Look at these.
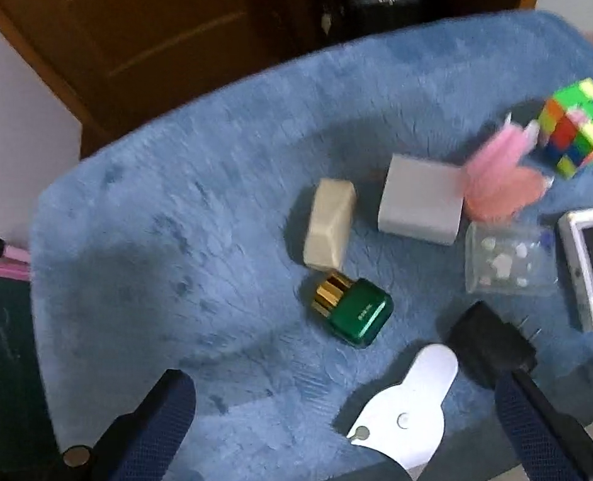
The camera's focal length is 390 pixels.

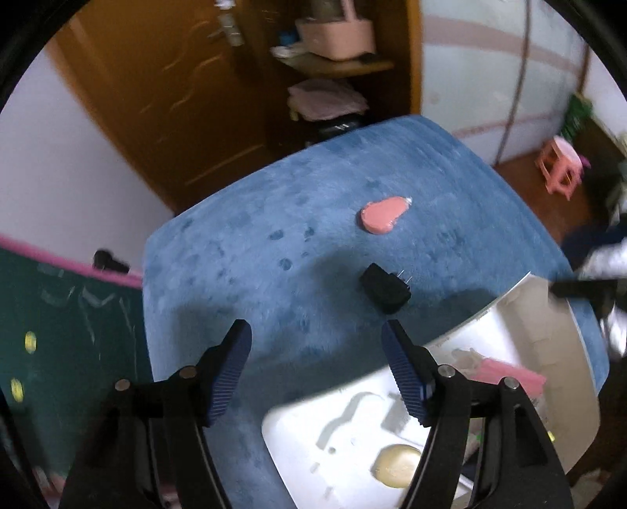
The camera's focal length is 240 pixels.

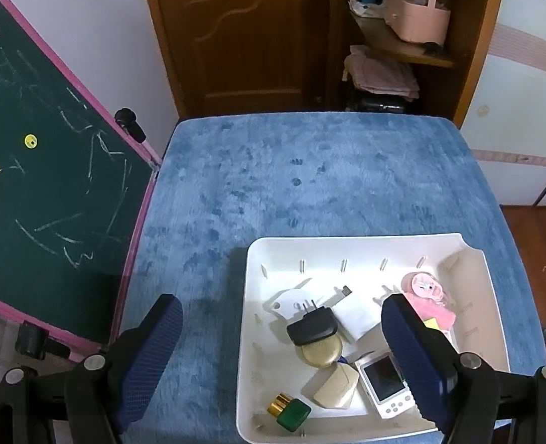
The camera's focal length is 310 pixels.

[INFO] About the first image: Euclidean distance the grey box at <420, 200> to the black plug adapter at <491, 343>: 10.5 centimetres
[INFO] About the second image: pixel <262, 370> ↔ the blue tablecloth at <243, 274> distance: 13.4 centimetres
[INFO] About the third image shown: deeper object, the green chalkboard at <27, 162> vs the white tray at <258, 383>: the green chalkboard
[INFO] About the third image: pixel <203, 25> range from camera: 123.7 centimetres
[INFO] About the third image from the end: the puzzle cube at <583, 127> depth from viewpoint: 21.9 centimetres
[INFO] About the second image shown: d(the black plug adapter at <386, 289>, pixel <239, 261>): 20.6 centimetres
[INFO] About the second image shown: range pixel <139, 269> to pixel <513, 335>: 121.5 centimetres
